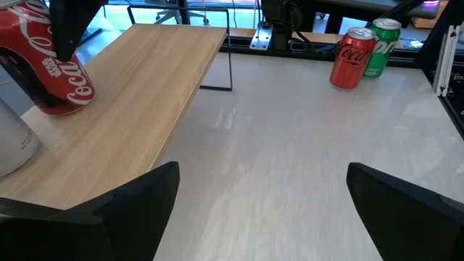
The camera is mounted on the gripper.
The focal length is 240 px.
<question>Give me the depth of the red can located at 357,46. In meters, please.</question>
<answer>approximately 0.454 m</answer>
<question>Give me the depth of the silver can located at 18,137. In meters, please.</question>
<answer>approximately 0.213 m</answer>
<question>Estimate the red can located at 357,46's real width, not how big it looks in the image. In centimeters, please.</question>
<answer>approximately 6.3 cm</answer>
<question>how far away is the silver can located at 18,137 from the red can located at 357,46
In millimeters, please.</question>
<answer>approximately 529 mm</answer>
